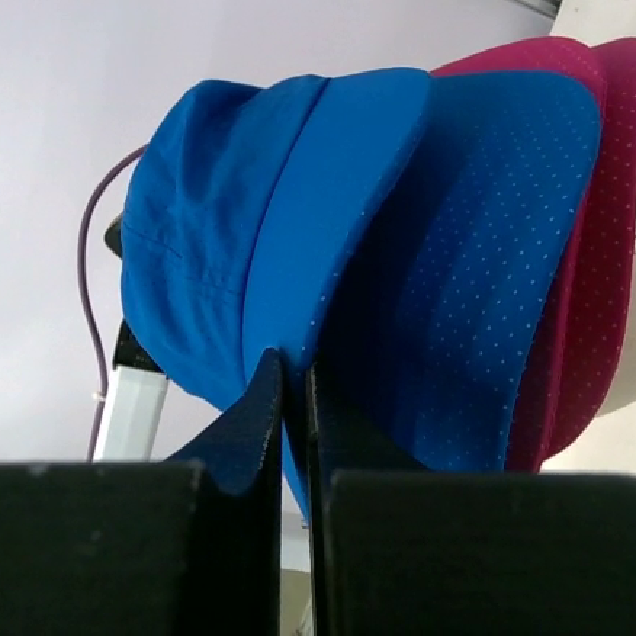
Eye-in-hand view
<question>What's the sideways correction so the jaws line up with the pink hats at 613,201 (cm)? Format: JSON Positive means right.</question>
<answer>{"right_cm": 7.6}</answer>
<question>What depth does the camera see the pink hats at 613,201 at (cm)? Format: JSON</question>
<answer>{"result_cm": 13.7}</answer>
